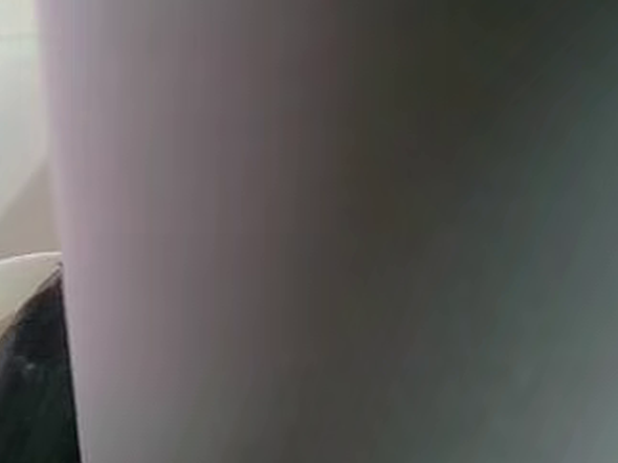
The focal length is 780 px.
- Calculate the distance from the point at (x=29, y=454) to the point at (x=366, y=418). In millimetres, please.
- About 26 millimeters.
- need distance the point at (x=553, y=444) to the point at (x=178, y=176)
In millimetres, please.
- 35 millimeters
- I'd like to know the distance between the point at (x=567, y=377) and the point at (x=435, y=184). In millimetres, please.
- Looks like 19 millimeters.
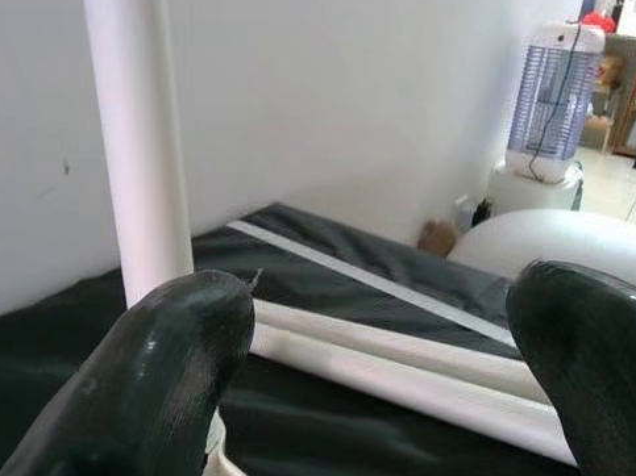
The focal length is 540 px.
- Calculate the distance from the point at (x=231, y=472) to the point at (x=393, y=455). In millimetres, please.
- About 132 millimeters.
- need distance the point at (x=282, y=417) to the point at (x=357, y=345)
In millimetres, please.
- 91 millimeters
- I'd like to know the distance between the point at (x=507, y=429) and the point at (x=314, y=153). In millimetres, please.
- Looks like 540 millimeters.
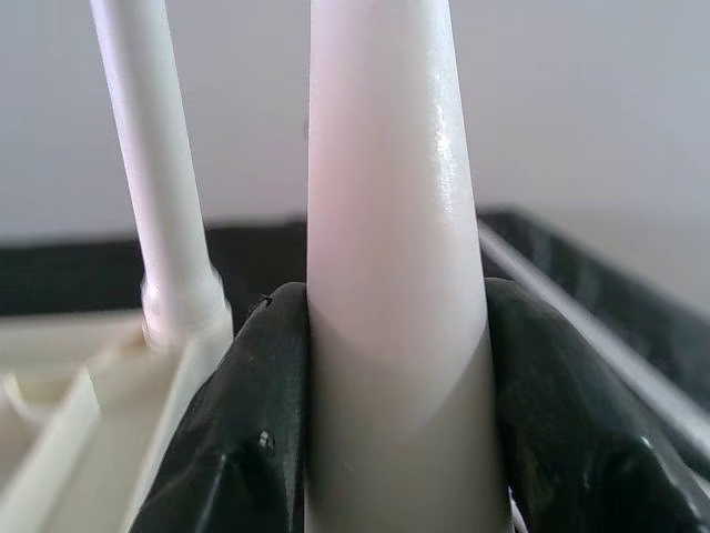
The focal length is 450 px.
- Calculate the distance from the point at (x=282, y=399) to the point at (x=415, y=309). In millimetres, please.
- About 24 millimeters.
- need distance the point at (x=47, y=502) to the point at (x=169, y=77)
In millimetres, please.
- 222 millimeters
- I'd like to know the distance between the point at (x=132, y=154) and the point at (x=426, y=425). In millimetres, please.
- Looks like 226 millimeters.
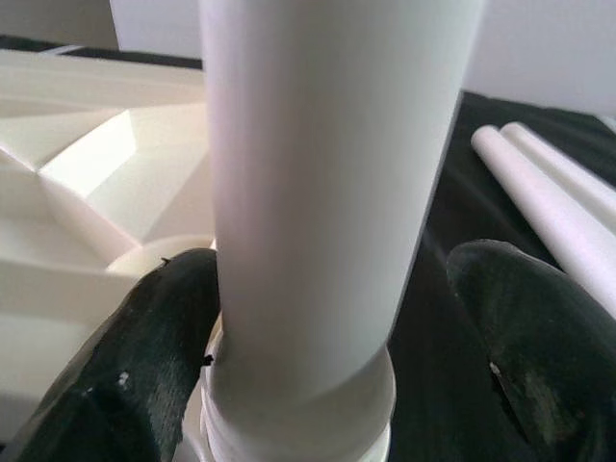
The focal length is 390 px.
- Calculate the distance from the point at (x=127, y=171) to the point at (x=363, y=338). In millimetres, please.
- About 293 millimeters.
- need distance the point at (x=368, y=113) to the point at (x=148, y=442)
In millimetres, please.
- 60 millimeters
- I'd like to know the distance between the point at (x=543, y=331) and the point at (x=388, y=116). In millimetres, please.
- Looks like 48 millimeters.
